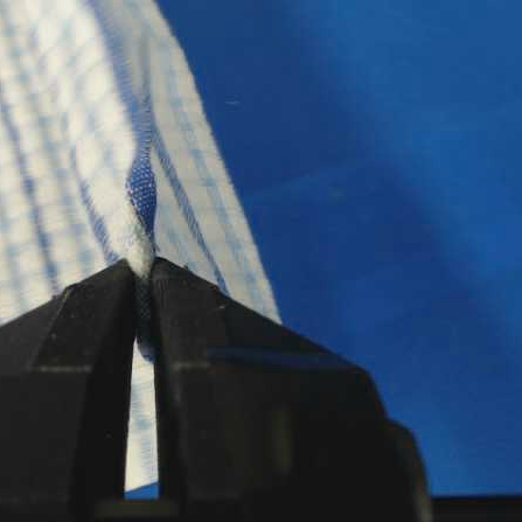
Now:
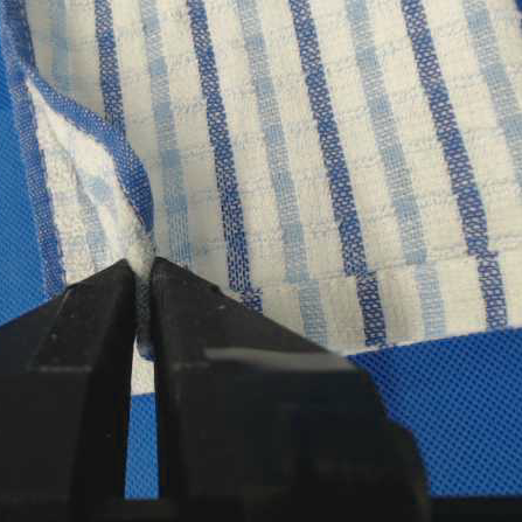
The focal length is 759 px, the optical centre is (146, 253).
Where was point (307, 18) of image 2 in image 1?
[53, 258]
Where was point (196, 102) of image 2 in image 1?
out of view
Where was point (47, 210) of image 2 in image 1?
out of view
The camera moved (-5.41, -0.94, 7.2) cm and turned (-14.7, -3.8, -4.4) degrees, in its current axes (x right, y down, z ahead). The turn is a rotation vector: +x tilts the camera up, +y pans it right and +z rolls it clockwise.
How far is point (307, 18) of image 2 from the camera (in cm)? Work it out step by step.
Same point in image 1: (53, 258)
Lens distortion: small
Corrected for the turn = (53, 258) rotated by (14.7, 3.8, 4.4) degrees = (109, 54)
Parallax in x = 109 − 307 = -198 px
Pixels from centre = 109 − 146 = -37 px
Depth = (focal length × move right − pixels from centre × move ahead) / parallax = (759 × (-5.41) − (-37) × 7.2) / (-198) = (-4106.19 − (-266.4)) / (-198) = -3839.79 / (-198) = 19.4 cm
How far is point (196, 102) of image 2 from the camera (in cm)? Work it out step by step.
Same point in image 1: out of view, so can't triangulate
Depth by eye ≈ 19.9 cm
